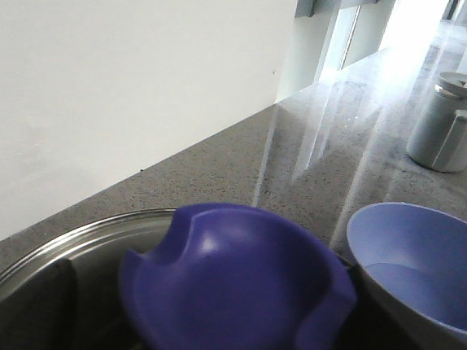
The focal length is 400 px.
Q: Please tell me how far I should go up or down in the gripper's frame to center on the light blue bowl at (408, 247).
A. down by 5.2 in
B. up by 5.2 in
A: A
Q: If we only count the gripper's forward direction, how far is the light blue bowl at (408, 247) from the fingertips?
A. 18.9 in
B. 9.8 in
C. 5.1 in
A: B
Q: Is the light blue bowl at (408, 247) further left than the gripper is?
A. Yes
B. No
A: B
